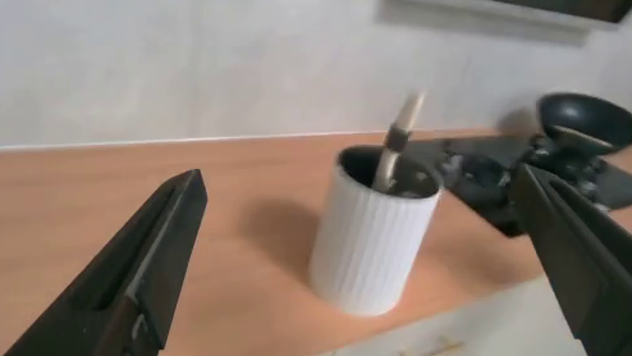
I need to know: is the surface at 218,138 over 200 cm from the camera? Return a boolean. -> false
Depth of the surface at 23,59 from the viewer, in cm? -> 71.4 cm
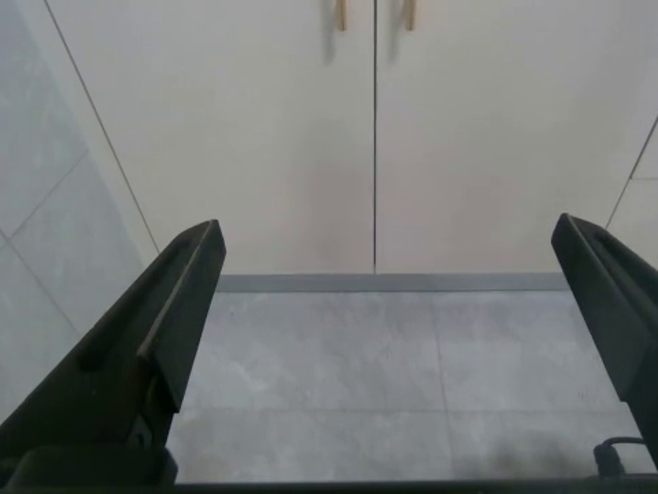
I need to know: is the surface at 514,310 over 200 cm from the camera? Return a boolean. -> false
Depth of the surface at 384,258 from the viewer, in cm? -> 84.3 cm
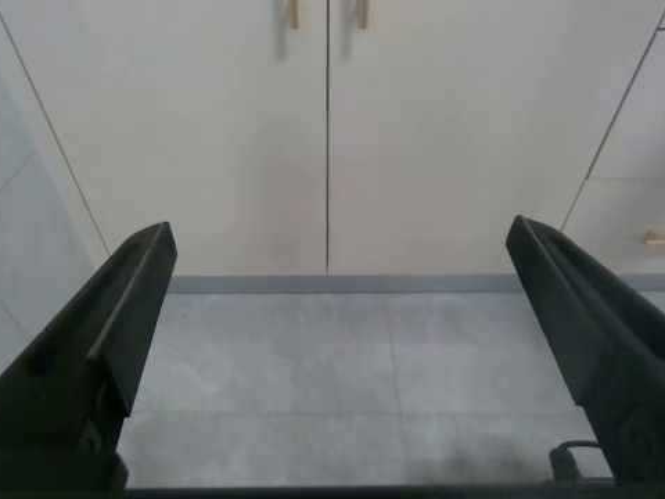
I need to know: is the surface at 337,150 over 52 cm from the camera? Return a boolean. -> true
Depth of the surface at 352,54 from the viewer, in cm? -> 57.6 cm
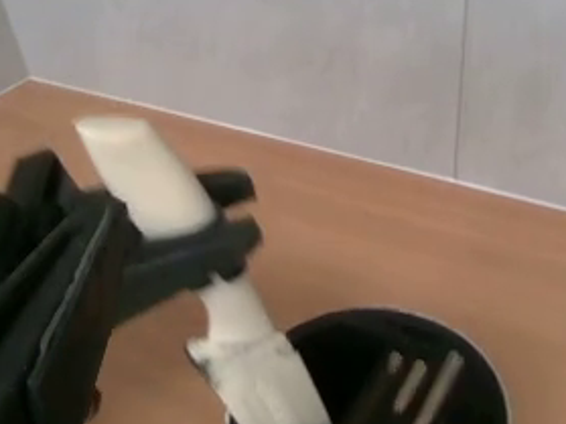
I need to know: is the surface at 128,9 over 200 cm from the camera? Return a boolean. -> false
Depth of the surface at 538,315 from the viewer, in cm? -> 61.9 cm
